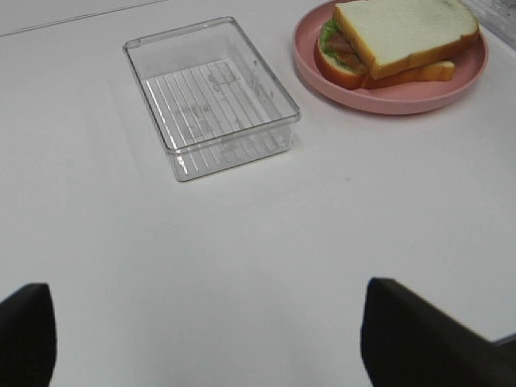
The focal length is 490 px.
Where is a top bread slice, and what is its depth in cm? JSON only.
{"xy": [402, 29], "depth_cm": 53.2}
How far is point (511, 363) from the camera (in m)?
0.081
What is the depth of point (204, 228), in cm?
43.7
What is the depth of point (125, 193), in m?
0.470
